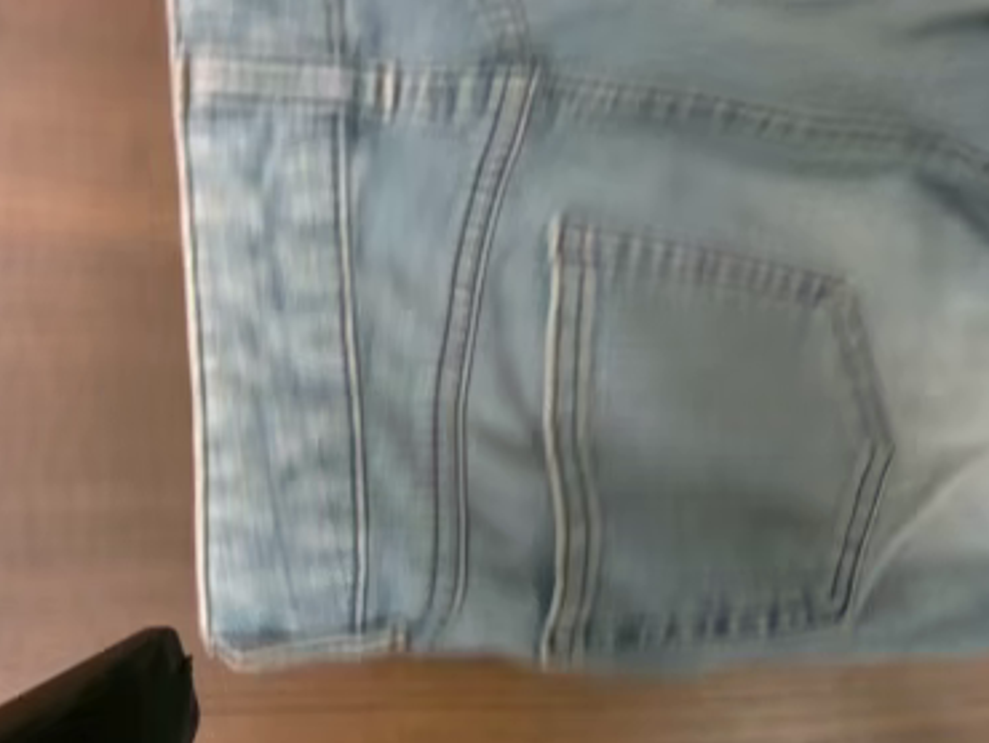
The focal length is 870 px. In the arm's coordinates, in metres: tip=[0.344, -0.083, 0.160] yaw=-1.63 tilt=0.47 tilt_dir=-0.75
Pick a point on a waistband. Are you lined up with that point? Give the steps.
Waistband: pixel (271, 364)
Going straight down, the gripper lands at: (434, 422)
Offset right in the picture ~ -0.045 m
Offset up in the picture ~ 0.018 m
Picture right, in the arm's axes = (cos(yaw), sin(yaw)) = (cos(-1.63), sin(-1.63)) = (-0.059, -0.998)
Picture up, in the arm's axes = (-sin(yaw), cos(yaw)) = (0.998, -0.059)
Move = offset right * picture right + offset up * picture up = -0.045 * (-0.059, -0.998) + 0.018 * (0.998, -0.059) = (0.021, 0.044) m
Target = tip + move = (0.344, -0.083) + (0.021, 0.044) = (0.365, -0.039) m
Distance to move = sqrt(0.021**2 + 0.044**2) = 0.049 m
Lined up (within 0.02 m)? 0.049 >= 0.02, so no
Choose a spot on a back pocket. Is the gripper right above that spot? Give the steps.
Back pocket: pixel (715, 428)
Going straight down, the gripper lands at: (434, 422)
Offset right in the picture ~ 0.092 m
Offset up in the picture ~ -0.007 m
Picture right, in the arm's axes = (cos(yaw), sin(yaw)) = (cos(-1.63), sin(-1.63)) = (-0.059, -0.998)
Picture up, in the arm's axes = (-sin(yaw), cos(yaw)) = (0.998, -0.059)
Move = offset right * picture right + offset up * picture up = 0.092 * (-0.059, -0.998) + (-0.007) * (0.998, -0.059) = (-0.012, -0.091) m
Target = tip + move = (0.344, -0.083) + (-0.012, -0.091) = (0.332, -0.174) m
Distance to move = sqrt((-0.012)**2 + (-0.091)**2) = 0.092 m
Lined up (within 0.02 m)? 0.092 >= 0.02, so no
